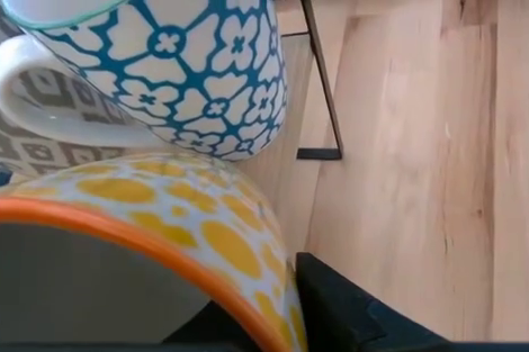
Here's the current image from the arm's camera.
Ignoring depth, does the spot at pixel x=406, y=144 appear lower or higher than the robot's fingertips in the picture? higher
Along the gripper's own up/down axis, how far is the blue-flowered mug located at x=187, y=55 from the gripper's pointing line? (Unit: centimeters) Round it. 6 up
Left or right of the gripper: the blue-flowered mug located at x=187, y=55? left
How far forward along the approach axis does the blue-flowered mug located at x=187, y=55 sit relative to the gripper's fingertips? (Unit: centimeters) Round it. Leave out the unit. 3
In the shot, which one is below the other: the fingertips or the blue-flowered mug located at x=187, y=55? the fingertips
